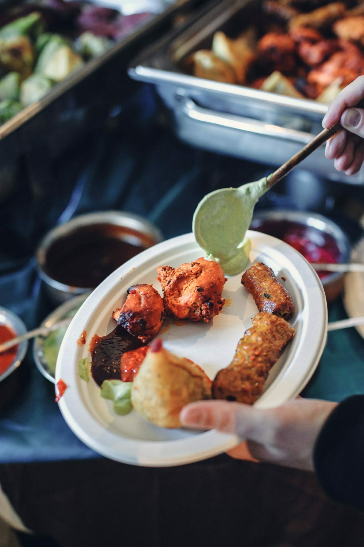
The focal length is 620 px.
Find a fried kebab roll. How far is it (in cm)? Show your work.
Location: (253, 359)
Edge pixels: (226, 400), (281, 318)
Apparent size = √((281 - 226)² + (400 - 318)²) = 99 px
Physical size ≈ 8.0 cm
Distance from the camera = focal length × physical size / apparent size = 620 × 8.0 / 99 = 50.1 cm
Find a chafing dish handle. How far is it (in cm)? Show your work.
Location: (242, 123)
Edge pixels: (180, 106), (311, 139)
Apparent size = √((311 - 180)² + (139 - 106)²) = 135 px
Physical size ≈ 17.0 cm
Distance from the camera = focal length × physical size / apparent size = 620 × 17.0 / 135 = 78.1 cm
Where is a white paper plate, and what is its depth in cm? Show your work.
Location: (193, 347)
Edge pixels: (66, 419), (318, 279)
Apparent size = √((318 - 66)² + (419 - 279)²) = 288 px
Physical size ≈ 24.1 cm
Distance from the camera = focal length × physical size / apparent size = 620 × 24.1 / 288 = 51.9 cm
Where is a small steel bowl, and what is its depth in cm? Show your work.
Location: (85, 223)
Edge pixels: (39, 273), (142, 218)
Apparent size = √((142 - 39)² + (273 - 218)²) = 117 px
Physical size ≈ 15.1 cm
Distance from the camera = focal length × physical size / apparent size = 620 × 15.1 / 117 = 80.0 cm
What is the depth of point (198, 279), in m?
0.54
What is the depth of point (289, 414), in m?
0.49
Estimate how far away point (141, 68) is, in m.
0.81
